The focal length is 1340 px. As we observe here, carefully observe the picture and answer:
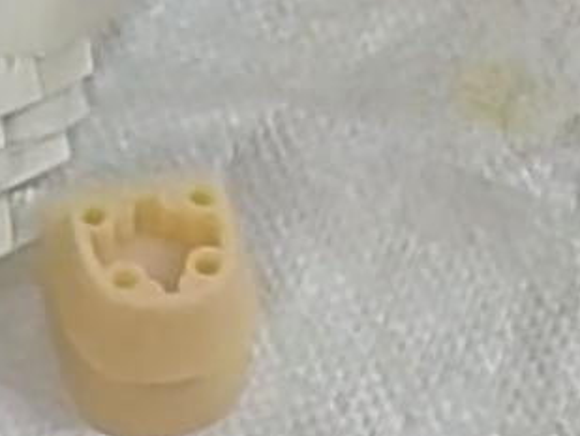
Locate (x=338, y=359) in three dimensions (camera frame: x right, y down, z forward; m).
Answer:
(0.010, 0.030, 0.282)

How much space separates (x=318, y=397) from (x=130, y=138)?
72 millimetres

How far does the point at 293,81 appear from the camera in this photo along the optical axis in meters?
0.313

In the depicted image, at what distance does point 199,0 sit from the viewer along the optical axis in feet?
1.046

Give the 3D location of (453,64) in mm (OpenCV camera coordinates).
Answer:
(37, -35, 317)

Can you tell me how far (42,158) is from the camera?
0.954 ft

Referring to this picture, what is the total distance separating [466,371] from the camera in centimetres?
28.3

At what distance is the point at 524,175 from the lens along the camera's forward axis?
0.297 m

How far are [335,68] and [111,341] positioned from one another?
95mm

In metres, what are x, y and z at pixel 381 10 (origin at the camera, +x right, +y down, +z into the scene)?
(0.021, -0.049, 0.323)

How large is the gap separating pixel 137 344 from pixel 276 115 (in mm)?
72

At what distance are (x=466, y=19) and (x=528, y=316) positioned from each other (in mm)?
77

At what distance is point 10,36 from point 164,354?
0.301 ft

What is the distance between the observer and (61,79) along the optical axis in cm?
29.8

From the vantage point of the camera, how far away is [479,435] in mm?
277

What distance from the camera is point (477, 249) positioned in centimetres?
29.4

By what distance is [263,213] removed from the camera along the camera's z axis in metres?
0.296
